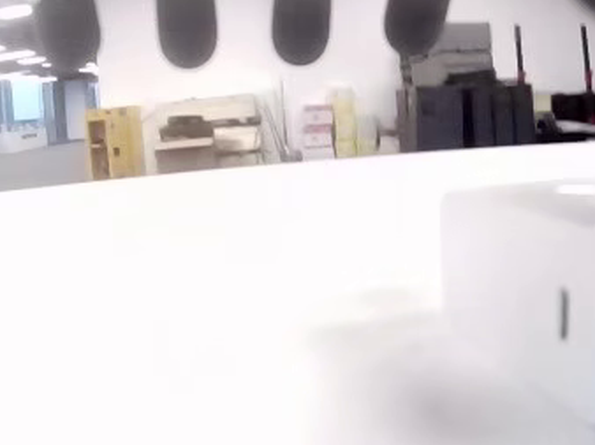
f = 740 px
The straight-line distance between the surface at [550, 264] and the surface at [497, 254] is 1.3 centimetres.
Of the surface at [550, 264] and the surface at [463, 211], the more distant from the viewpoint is the surface at [463, 211].
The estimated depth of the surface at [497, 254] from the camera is 9.9 centimetres.
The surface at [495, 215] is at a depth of 9.7 centimetres.
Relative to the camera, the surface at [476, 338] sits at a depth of 10.8 centimetres.
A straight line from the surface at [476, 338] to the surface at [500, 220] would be 2.1 centimetres long.
